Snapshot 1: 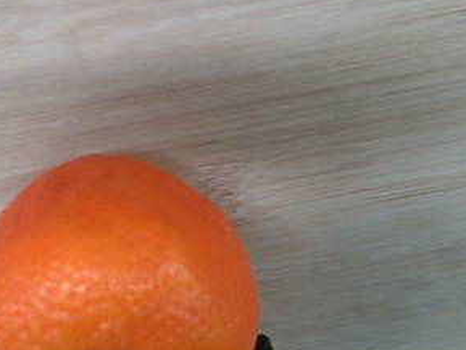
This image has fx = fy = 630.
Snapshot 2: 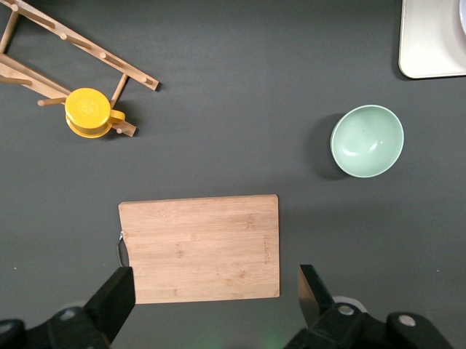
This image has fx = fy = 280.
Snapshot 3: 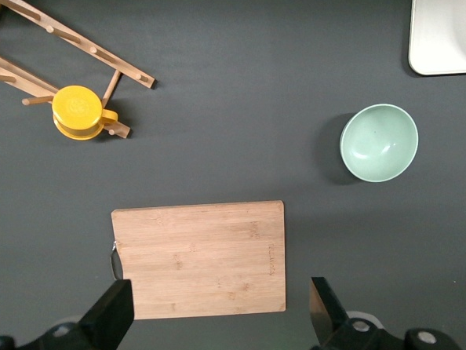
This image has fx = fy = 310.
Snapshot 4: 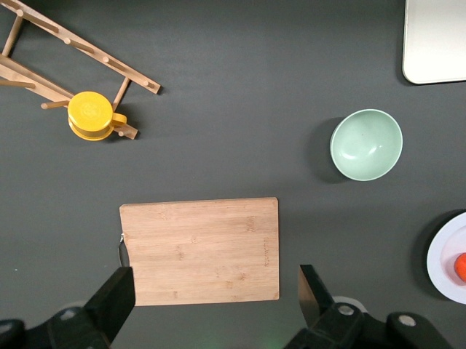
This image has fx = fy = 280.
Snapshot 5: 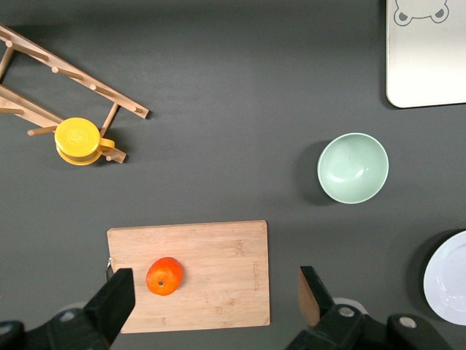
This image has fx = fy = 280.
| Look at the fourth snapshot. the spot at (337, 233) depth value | 61.7 cm. |
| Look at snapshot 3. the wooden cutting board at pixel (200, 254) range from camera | 60.0 cm. |
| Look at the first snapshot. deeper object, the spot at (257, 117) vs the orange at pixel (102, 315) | The spot at (257, 117). |
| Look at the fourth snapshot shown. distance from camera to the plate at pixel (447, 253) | 61.3 cm. |
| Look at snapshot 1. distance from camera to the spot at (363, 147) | 17.2 cm. |
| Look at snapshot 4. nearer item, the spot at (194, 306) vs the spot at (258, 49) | The spot at (258, 49). |
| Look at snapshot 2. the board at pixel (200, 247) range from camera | 60.5 cm. |
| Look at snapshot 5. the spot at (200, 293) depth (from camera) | 60.5 cm. |
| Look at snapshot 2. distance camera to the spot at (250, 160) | 57.8 cm. |
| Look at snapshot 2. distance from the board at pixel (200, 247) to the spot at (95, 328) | 52.4 cm. |
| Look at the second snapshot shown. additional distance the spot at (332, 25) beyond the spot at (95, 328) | 43.3 cm. |
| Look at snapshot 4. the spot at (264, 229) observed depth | 59.9 cm. |
